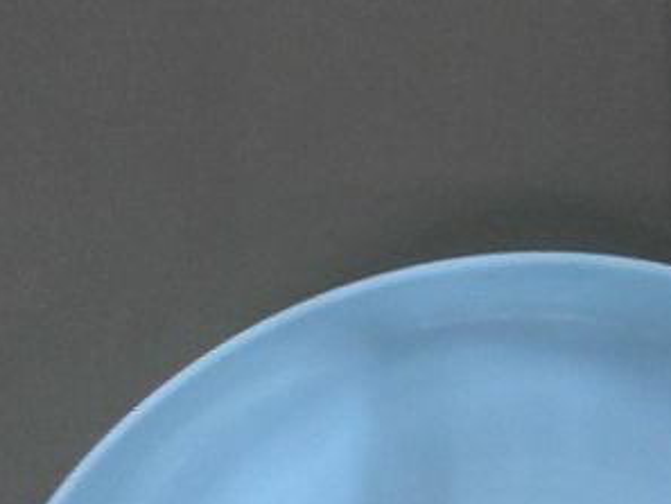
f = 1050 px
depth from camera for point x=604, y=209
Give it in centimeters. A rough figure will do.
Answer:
about 18cm
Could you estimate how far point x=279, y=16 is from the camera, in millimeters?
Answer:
about 178mm
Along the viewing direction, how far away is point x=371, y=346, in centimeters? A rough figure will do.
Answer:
about 17cm
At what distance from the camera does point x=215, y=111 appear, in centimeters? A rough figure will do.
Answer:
about 18cm
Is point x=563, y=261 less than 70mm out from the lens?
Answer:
no
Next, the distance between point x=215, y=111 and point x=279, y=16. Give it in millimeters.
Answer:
about 19mm
